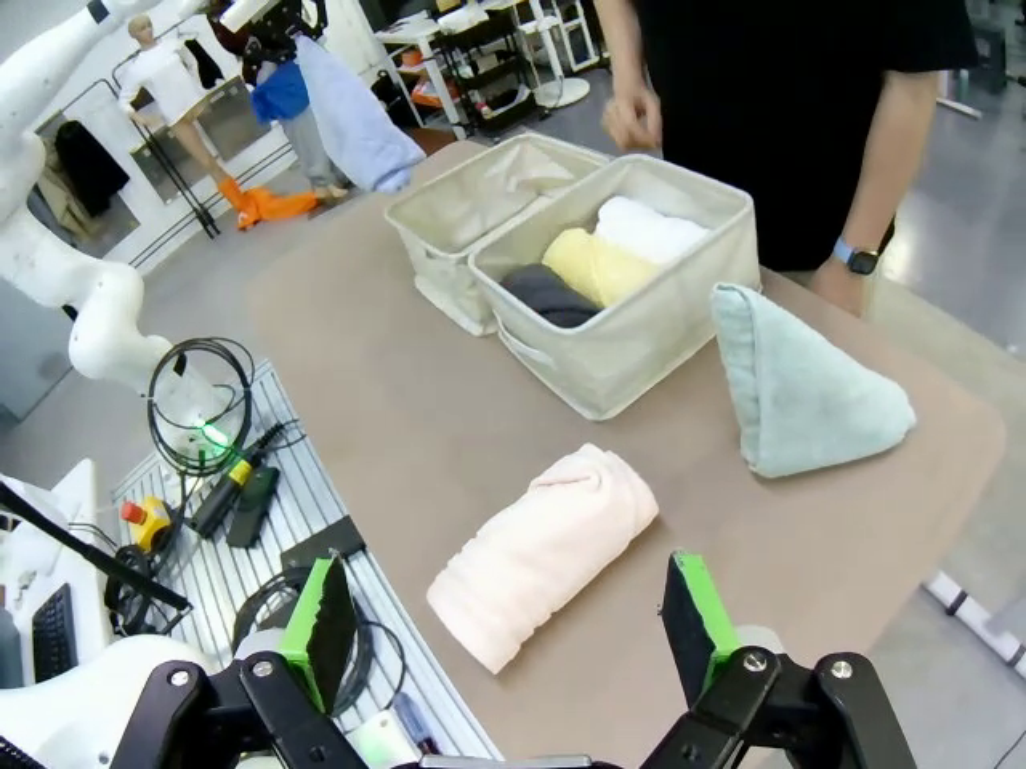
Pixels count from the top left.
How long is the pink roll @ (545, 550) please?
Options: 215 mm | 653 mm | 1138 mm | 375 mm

215 mm

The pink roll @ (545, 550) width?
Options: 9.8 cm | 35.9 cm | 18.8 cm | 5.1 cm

9.8 cm

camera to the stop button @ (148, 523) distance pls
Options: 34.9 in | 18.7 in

34.9 in

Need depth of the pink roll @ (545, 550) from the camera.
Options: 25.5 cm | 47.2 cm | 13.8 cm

47.2 cm

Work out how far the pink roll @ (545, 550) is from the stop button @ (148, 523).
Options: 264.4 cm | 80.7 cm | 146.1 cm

80.7 cm

